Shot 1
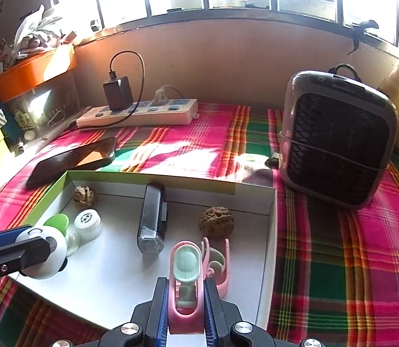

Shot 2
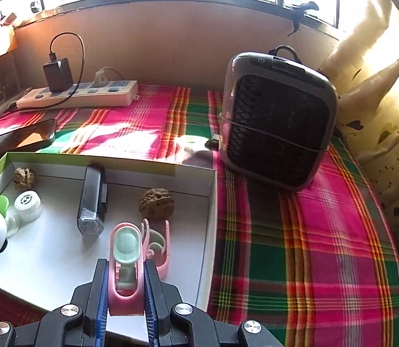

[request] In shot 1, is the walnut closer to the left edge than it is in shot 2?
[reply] no
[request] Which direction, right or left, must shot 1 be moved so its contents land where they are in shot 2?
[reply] left
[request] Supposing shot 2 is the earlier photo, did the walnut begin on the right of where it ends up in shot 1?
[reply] no
